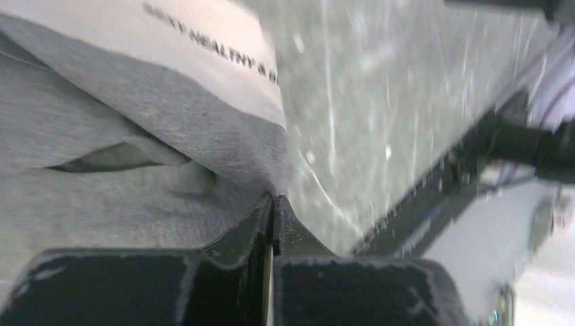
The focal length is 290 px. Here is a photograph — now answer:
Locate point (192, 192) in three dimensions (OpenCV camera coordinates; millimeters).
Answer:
(-65, 19, 203)

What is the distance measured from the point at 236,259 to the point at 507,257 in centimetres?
79.7

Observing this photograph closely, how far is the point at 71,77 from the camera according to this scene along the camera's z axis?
0.143 meters

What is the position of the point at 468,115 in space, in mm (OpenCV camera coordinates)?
(249, -67, 396)

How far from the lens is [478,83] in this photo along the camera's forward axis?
0.389 metres

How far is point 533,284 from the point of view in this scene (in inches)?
30.92

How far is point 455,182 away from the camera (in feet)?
1.370

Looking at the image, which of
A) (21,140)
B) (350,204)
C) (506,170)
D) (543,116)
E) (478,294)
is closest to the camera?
(21,140)

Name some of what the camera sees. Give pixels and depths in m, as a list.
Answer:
- underwear (135, 136): 0.173 m

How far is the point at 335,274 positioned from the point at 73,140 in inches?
6.90

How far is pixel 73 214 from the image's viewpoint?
0.556ft

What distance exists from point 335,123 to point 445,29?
17.9 centimetres

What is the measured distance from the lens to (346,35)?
250mm

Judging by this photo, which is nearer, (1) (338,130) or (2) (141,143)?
(2) (141,143)

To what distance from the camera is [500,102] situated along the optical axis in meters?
0.439

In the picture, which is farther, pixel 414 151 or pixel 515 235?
pixel 515 235

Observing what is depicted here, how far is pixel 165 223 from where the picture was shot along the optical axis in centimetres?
19.7

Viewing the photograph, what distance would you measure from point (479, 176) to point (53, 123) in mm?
512
